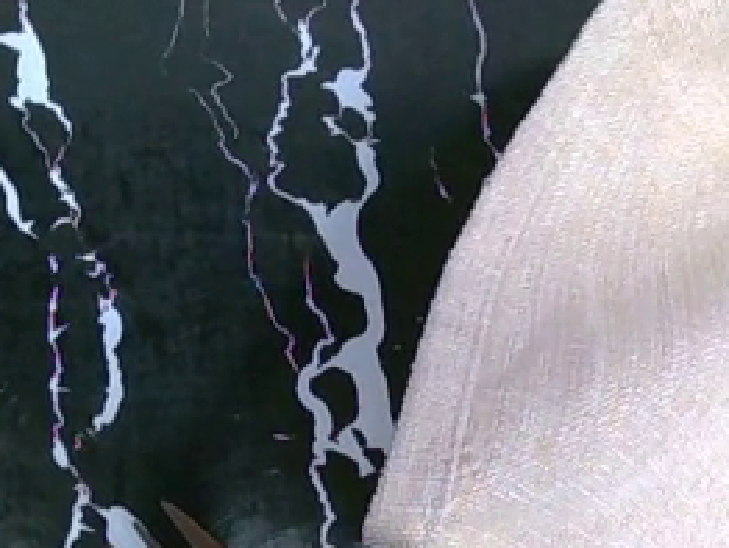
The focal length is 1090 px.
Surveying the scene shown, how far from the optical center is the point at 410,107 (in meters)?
0.244

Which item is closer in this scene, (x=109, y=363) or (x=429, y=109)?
(x=109, y=363)

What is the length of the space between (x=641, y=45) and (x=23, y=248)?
12.7 cm

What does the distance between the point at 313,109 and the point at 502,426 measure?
78 mm

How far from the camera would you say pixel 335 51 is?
24.1 cm

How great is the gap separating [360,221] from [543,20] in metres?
0.064

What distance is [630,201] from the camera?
0.230m

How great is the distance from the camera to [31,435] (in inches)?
8.47

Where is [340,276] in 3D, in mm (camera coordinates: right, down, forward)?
(-5, 1, 235)

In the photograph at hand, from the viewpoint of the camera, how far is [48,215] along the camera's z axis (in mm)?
222

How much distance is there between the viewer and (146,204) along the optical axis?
227mm

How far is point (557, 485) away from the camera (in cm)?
22.6

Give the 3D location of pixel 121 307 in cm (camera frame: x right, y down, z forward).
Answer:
(-4.9, 0.7, 22.3)

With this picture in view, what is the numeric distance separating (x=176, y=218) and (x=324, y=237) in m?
0.031

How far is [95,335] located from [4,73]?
0.054 m

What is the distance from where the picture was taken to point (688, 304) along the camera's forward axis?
23.9 cm

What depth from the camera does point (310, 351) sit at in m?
0.231

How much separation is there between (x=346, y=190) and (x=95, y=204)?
5.2 cm

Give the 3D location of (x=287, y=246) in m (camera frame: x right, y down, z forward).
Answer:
(-0.016, -0.005, 0.233)
